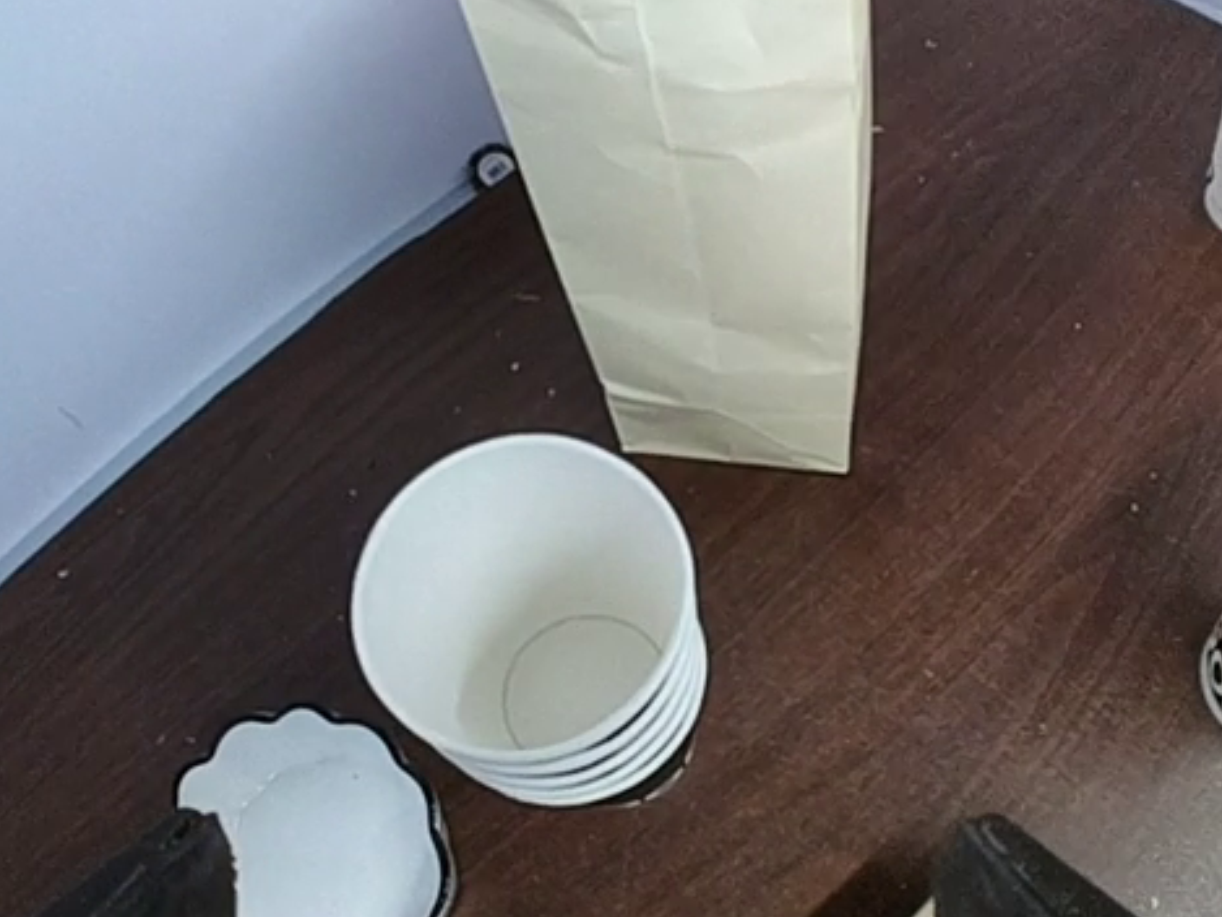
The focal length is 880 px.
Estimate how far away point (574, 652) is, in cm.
31.7
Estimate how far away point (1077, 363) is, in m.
0.405
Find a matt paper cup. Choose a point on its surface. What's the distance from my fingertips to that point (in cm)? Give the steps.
Where the fingertips would meet: pixel (587, 875), depth ≈ 9.3 cm
Matt paper cup: pixel (530, 636), depth ≈ 31.4 cm
Ahead = object depth - fingertip depth = 31.4 - 9.3 = 22.1 cm
Right of the fingertips ≈ -1.9 cm
Down from the fingertips ≈ 2.6 cm
Total distance = √(ahead² + right² + down²) = √(22.1² + (-1.9)² + 2.6²) = 22.3 cm
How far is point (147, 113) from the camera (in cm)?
42.5
